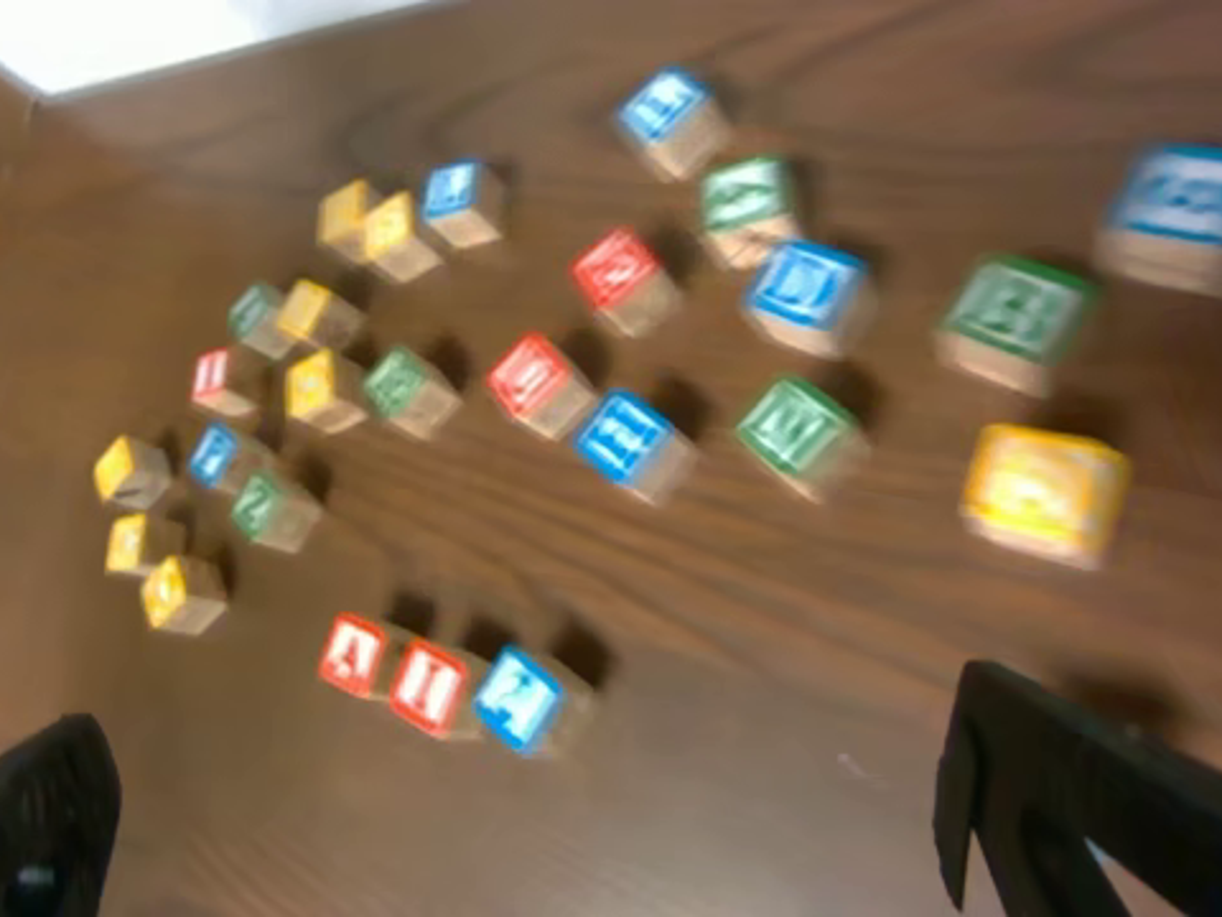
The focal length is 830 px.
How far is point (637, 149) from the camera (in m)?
0.400
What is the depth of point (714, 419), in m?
0.336
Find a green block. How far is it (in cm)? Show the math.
Pixel: (1024, 304)
Opposite edges: (1004, 351), (1036, 262)
Apparent size = √((1036 − 1004)² + (351 − 262)²) = 95 px
Physical size ≈ 3.1 cm
Distance from the camera = focal length × physical size / apparent size = 830 × 3.1 / 95 = 27.1 cm
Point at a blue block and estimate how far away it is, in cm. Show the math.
Pixel: (520, 696)
Opposite edges: (497, 736), (539, 669)
Apparent size = √((539 − 497)² + (736 − 669)²) = 79 px
Physical size ≈ 3.0 cm
Distance from the camera = focal length × physical size / apparent size = 830 × 3.0 / 79 = 31.5 cm
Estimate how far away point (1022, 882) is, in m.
0.082
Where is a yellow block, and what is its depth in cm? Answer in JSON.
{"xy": [311, 380], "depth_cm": 43.1}
